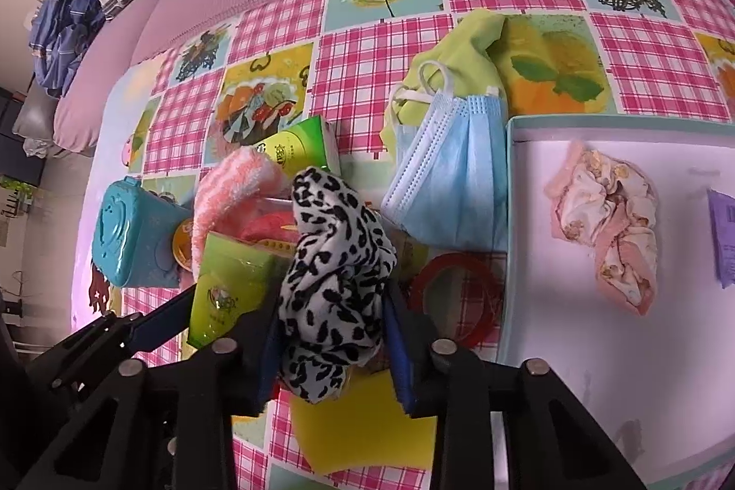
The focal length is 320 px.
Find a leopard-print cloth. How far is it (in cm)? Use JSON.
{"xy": [335, 278], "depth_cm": 9.4}
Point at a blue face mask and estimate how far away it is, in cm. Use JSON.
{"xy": [454, 175], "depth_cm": 16.5}
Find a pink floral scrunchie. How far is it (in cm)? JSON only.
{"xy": [604, 221], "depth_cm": 11.7}
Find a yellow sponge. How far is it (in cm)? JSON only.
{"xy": [361, 423], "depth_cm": 14.9}
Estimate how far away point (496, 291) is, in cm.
15.1
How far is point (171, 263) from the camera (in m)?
0.24
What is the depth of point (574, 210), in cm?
13.1
